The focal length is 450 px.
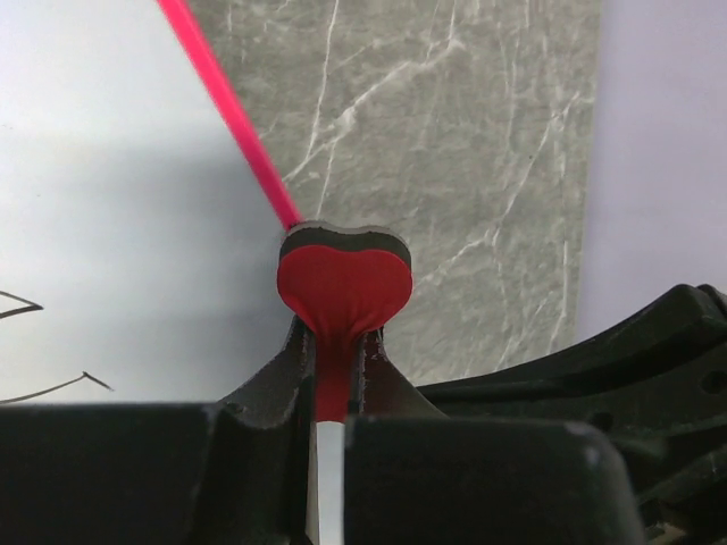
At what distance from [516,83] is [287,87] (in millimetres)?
264

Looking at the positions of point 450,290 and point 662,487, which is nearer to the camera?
point 662,487

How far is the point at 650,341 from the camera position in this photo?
5.78 inches

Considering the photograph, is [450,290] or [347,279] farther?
[450,290]

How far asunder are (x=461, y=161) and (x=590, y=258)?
0.949 feet

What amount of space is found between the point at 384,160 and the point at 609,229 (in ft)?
1.29

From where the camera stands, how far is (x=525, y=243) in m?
0.51

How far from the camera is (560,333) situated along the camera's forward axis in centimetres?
58.5

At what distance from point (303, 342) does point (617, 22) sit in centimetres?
65.7

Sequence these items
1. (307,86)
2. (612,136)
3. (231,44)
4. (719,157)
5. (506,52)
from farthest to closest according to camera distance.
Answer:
(612,136), (719,157), (506,52), (307,86), (231,44)

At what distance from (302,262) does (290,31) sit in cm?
26.1

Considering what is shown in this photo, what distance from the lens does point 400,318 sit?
1.368 feet

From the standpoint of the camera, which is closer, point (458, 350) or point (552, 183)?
point (458, 350)

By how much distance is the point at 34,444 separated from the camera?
0.03 meters

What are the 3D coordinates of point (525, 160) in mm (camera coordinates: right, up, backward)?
(180, 126, -487)

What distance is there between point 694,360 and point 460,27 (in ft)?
1.22

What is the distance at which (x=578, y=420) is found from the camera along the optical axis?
0.14 m

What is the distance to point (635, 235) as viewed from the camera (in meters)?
0.58

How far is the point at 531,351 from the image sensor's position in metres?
0.55

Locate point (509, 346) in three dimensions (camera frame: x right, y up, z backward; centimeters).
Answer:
(17.5, -8.4, -52.4)

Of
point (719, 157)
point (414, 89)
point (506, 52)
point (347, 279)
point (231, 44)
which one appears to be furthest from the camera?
point (719, 157)

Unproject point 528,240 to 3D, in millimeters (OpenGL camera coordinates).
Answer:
(194, 41, -514)

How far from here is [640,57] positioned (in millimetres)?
549
